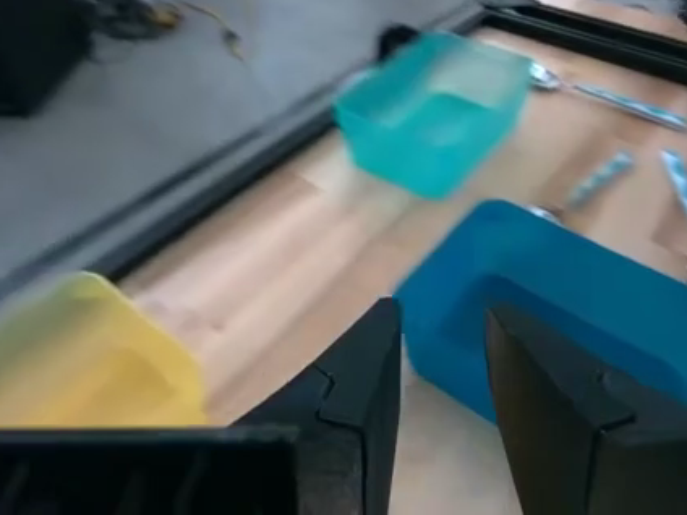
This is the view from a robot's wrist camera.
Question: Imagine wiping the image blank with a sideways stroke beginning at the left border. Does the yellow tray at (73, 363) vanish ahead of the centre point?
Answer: yes

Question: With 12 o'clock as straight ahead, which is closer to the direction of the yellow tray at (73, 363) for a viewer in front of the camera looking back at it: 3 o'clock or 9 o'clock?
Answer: 3 o'clock

